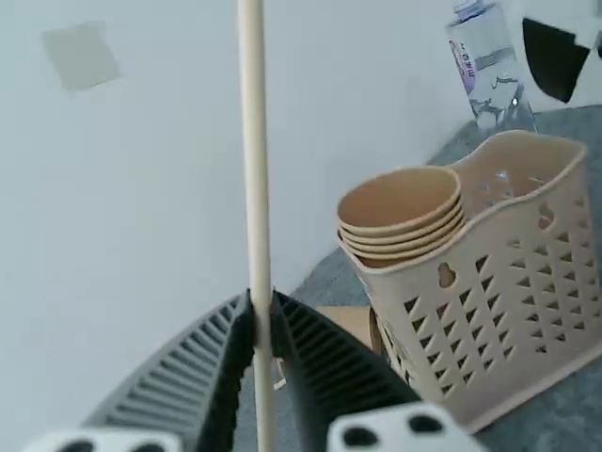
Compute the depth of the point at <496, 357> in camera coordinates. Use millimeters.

285 mm

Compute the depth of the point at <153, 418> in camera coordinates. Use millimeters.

79 mm

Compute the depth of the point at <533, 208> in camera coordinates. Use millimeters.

248 mm

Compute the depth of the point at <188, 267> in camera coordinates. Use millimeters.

540 mm

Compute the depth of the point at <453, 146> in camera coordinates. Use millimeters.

745 mm

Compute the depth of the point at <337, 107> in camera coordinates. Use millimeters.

624 mm

